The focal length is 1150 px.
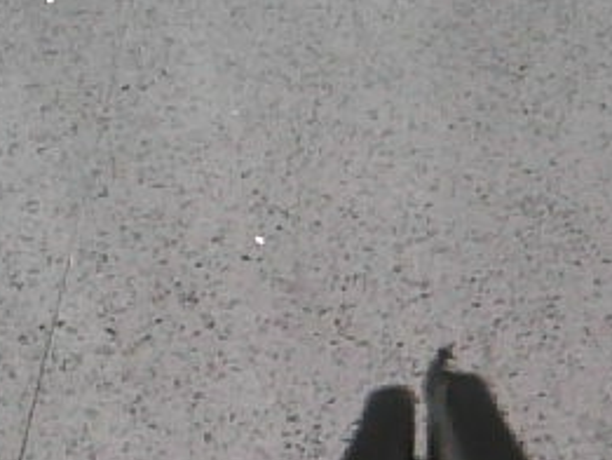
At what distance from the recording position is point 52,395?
357mm

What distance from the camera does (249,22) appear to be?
498 millimetres

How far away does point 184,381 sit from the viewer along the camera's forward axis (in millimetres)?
356

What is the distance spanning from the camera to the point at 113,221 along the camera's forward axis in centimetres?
41.0

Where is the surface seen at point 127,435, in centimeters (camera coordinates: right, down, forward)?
(-5.1, 5.9, 34.4)

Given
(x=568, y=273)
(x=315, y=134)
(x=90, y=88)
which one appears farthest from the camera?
(x=90, y=88)

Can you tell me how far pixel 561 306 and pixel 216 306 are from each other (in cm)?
11.0

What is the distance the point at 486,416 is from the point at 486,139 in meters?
0.33

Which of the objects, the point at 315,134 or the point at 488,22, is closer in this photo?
the point at 315,134

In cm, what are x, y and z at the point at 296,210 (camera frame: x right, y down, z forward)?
(-0.3, -0.7, 40.6)

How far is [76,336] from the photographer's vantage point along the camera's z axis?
0.37m

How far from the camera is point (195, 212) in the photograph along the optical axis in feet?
1.35

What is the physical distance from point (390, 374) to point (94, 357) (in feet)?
0.30

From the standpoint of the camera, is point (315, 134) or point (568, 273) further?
point (315, 134)

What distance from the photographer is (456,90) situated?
0.45 metres

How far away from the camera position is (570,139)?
42.1 cm

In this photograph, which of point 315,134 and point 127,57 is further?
point 127,57

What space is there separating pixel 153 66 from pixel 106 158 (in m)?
0.06

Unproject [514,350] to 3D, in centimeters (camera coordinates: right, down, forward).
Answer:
(6.4, 3.7, 35.2)

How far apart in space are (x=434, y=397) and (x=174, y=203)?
0.31m

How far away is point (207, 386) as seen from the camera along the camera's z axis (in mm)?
354

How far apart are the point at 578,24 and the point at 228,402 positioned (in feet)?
0.76

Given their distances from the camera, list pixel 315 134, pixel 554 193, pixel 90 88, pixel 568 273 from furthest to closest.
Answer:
1. pixel 90 88
2. pixel 315 134
3. pixel 554 193
4. pixel 568 273
